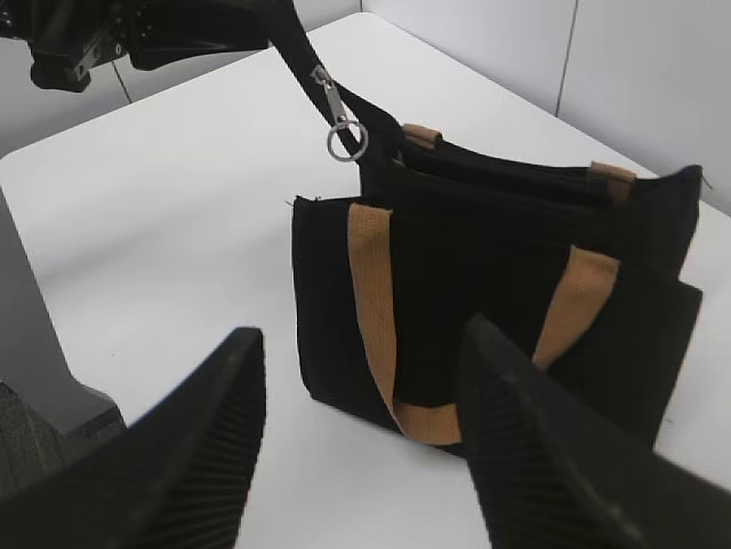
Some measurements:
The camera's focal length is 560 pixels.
Quick one: depth of pixel <311, 275> in millimetres? A rough figure will do. 360 mm from the camera.
So is pixel <113, 447> further from the camera than 200 mm, would you say? (yes/no) no
Distance from pixel <265, 24> to pixel <647, 320> in millimetres? A rough figure will do. About 247 mm, straight-line.
Pixel <265, 24>: more than 200 mm from the lens or not? (yes/no) yes
Checking: how far is pixel <647, 320> from my camera right now in millimetres? A rough figure will do. The camera is 285 mm from pixel <647, 320>.
